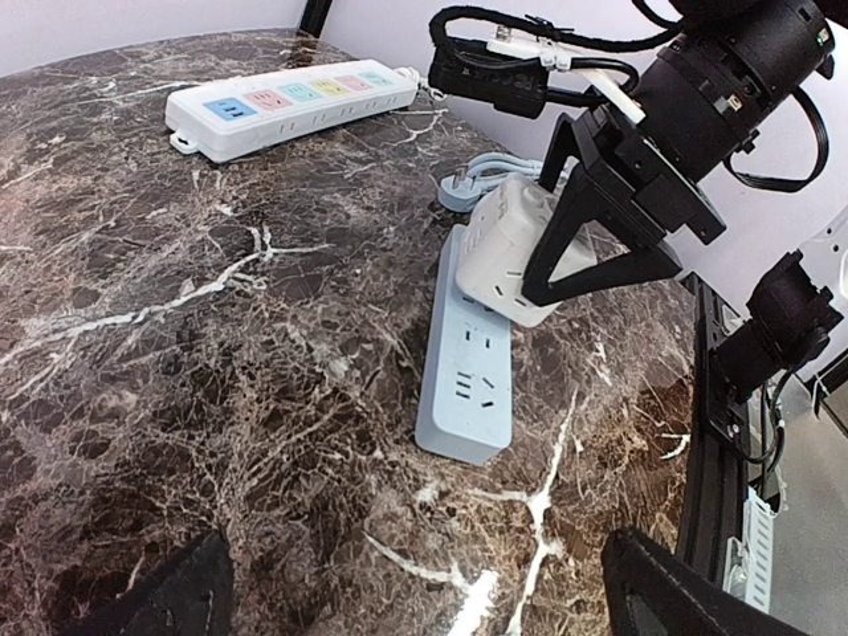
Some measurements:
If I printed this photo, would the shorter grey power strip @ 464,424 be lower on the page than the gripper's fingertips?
no
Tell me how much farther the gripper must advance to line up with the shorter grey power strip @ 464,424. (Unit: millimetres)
111 mm
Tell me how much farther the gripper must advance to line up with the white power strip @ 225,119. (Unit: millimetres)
268 mm
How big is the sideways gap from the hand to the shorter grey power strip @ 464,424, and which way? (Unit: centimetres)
2.1 cm to the right
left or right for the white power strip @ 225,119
left
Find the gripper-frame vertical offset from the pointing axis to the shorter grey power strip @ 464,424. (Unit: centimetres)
4.5 cm down
